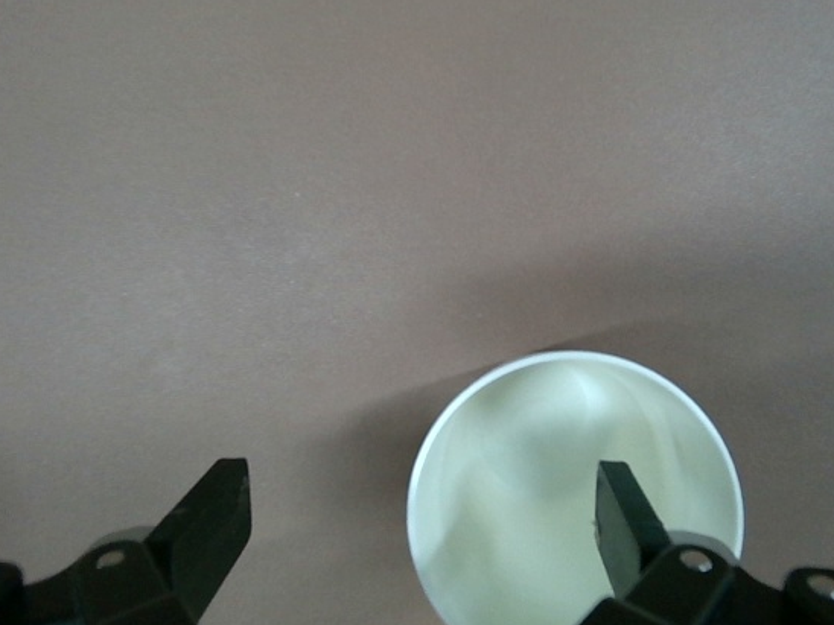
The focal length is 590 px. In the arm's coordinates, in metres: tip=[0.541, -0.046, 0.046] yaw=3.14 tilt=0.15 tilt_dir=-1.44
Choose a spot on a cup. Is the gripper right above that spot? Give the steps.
Cup: pixel (576, 484)
Going straight down, the gripper lands at: (422, 494)
Offset right in the image ≈ 0.050 m
Offset up in the image ≈ -0.012 m
Image right, in the arm's axes = (cos(yaw), sin(yaw)) = (cos(3.14), sin(3.14)) = (-1.000, 0.002)
Image up, in the arm's axes = (-sin(yaw), cos(yaw)) = (-0.002, -1.000)
Move = offset right * image right + offset up * image up = 0.050 * (-1.000, 0.002) + (-0.012) * (-0.002, -1.000) = (-0.050, 0.012) m
Goal = tip + move = (0.541, -0.046) + (-0.050, 0.012) = (0.491, -0.034) m
Distance to move = sqrt((-0.050)^2 + 0.012^2) = 0.051 m
Lined up (within 0.02 m)? 0.051 >= 0.02, so no
